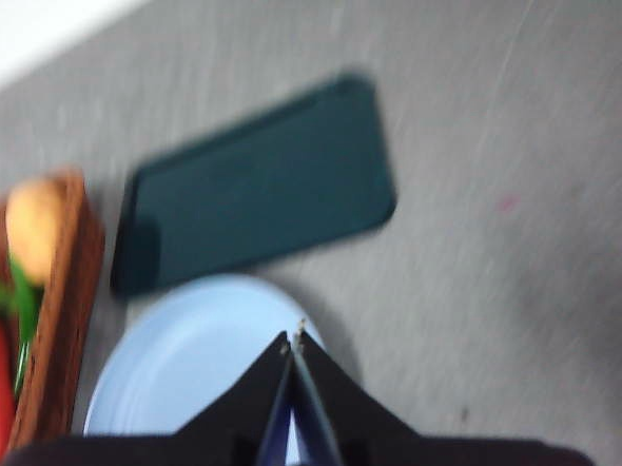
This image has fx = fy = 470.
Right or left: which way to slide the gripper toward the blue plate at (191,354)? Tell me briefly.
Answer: Going by the photo, left.
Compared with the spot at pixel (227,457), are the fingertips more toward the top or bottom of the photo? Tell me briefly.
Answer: The fingertips are nearer the top of the photo than the spot at pixel (227,457).
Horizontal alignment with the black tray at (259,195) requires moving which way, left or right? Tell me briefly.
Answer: Left, no doubt.
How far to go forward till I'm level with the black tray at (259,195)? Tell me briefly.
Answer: It's 28.0 cm.
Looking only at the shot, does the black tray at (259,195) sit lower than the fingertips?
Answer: No.
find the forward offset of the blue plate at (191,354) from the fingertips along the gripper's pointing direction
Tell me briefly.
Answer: 21.0 cm forward.
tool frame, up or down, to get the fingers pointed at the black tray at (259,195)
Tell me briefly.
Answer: You'd move down.
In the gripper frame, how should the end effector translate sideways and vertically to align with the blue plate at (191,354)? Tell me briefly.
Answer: Move 7.9 cm left and 13.5 cm down.
